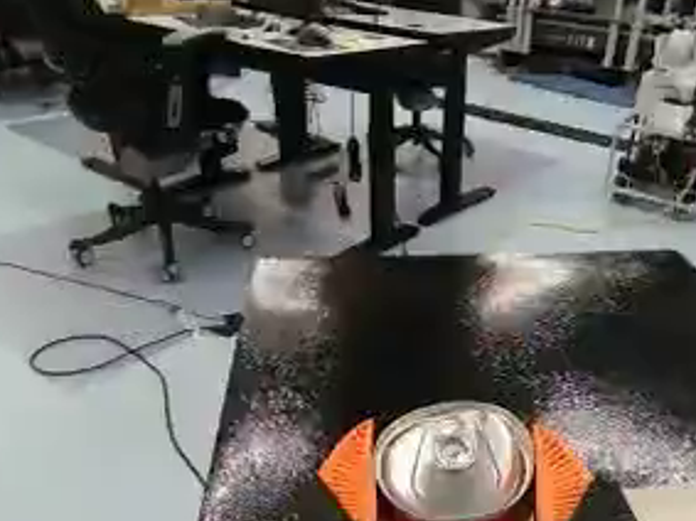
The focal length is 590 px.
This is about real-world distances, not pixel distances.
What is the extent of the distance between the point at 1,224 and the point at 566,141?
10.729 feet

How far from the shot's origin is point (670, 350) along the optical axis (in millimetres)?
467

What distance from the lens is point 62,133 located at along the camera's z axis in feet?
13.034

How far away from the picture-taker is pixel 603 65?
554.5 centimetres

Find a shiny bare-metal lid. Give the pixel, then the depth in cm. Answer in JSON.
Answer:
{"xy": [456, 455], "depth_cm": 16.8}

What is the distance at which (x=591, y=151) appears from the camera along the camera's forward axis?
12.662 feet

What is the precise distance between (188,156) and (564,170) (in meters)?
2.192

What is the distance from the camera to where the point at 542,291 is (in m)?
0.566

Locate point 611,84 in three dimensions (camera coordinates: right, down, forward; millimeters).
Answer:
(2497, -1669, 5539)

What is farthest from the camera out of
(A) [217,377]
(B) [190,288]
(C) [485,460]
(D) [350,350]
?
(B) [190,288]

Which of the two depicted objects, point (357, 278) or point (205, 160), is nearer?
point (357, 278)

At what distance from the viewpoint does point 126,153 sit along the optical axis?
2.314 meters

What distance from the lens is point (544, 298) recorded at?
55.4cm

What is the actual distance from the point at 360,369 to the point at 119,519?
108.5 centimetres

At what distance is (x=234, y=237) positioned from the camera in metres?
2.631

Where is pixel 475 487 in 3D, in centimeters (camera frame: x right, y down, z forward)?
(3.7, 6.6, 16.0)

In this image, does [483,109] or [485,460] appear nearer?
[485,460]

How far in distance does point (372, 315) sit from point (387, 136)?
183.9 cm
